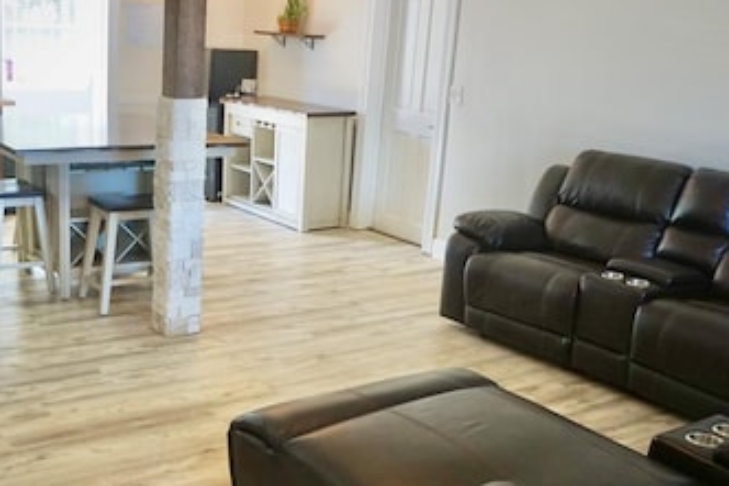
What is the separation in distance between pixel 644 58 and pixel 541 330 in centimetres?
172

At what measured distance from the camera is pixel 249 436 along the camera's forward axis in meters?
2.64

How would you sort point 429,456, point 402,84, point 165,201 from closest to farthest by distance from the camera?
point 429,456
point 165,201
point 402,84

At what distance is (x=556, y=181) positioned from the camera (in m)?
5.31

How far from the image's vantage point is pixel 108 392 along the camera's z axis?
12.8ft

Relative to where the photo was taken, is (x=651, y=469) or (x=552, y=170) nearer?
(x=651, y=469)

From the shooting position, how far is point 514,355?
4.80 meters

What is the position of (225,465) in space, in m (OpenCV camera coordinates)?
(-0.53, 0.83, 3.35)

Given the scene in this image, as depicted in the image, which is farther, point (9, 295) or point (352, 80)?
point (352, 80)

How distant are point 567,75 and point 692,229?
1433 mm

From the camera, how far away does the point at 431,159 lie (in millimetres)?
6681

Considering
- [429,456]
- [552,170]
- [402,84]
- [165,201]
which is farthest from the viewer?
[402,84]

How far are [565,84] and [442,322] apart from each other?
1.66 metres

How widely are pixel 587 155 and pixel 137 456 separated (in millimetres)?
3075

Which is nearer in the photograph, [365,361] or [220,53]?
[365,361]

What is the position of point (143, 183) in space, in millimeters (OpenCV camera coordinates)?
(-1324, -357, 5338)

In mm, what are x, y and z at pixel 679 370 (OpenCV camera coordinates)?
(1354, 554, 4046)

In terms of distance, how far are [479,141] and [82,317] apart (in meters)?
2.94

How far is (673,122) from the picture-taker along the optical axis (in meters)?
5.14

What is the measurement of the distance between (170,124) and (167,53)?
0.34 m

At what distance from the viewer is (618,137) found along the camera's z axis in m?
5.42

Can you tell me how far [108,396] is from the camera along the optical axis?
12.6 feet

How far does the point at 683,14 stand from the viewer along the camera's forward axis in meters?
5.04
